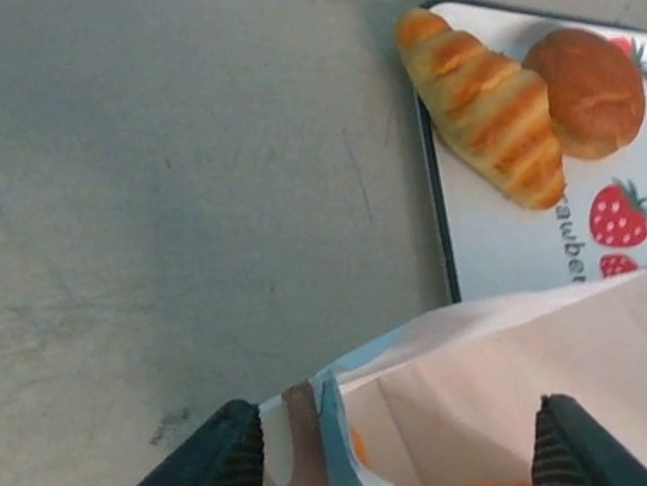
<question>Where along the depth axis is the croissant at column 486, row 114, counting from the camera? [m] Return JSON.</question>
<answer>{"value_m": 0.385}</answer>
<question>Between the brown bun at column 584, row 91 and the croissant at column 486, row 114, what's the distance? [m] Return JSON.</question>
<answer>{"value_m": 0.088}</answer>
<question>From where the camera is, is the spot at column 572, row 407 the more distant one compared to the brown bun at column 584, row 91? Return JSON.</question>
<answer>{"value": false}</answer>
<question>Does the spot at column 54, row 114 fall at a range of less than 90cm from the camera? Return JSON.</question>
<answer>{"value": true}</answer>
